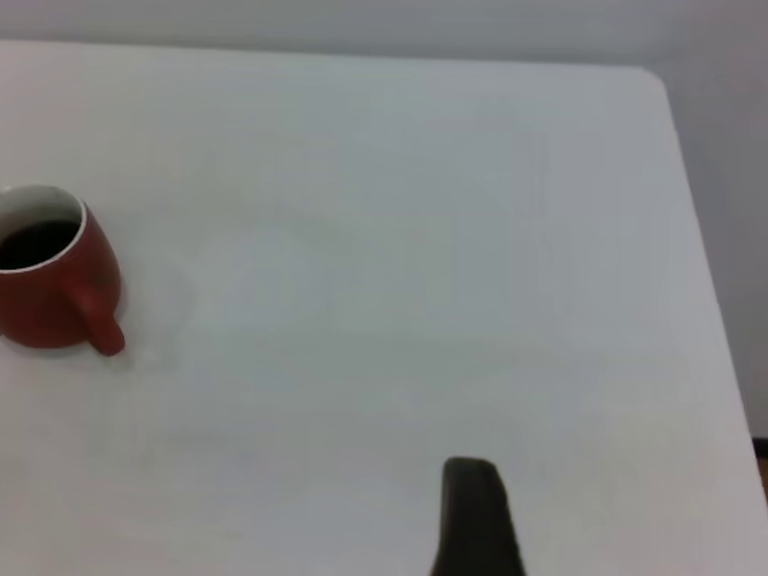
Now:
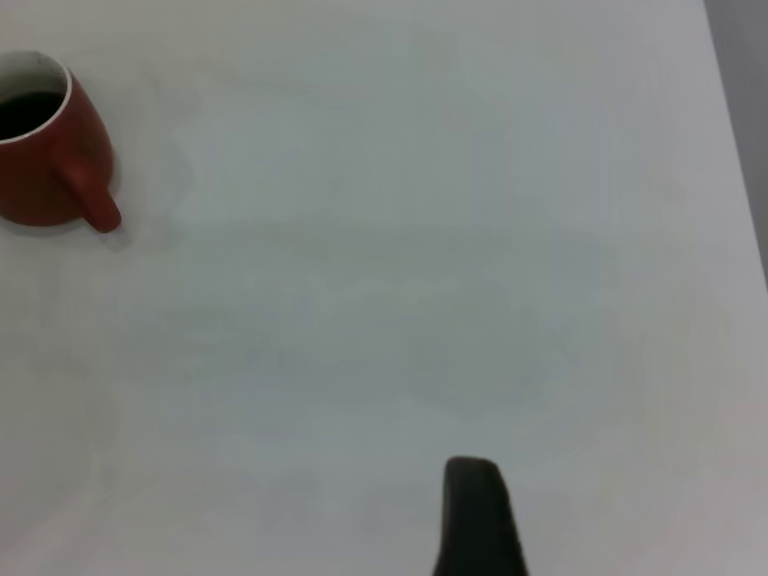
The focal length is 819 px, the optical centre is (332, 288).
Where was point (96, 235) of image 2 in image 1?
[101, 358]
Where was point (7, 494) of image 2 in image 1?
out of view
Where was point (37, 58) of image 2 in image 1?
[55, 192]
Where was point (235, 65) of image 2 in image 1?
[240, 193]
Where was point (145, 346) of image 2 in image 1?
[147, 467]
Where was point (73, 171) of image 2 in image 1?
[84, 297]
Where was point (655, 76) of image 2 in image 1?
[638, 201]
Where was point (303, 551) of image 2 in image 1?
out of view
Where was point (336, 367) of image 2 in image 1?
[337, 487]
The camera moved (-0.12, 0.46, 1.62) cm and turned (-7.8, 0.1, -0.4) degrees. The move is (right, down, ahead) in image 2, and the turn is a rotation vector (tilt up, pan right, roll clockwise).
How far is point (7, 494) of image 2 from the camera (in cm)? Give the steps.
Same point in image 1: out of view, so can't triangulate
Depth ≈ 46.9 cm
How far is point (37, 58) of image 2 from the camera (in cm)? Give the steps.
Same point in image 1: (55, 192)
Lens distortion: small
Without the rotation = (55, 192) rotated by (7.8, -0.1, 0.4) degrees = (47, 74)
Parallax in y = 74 - 58 = 16 px
Pixels from centre = 74 - 288 = -214 px
Depth = (focal length * move down - pixels from centre * move ahead) / parallax = (819 * 0.46 - (-214) * 1.62) / 16 = (376.74 - (-346.68)) / 16 = 723.42 / 16 = 45.2 cm
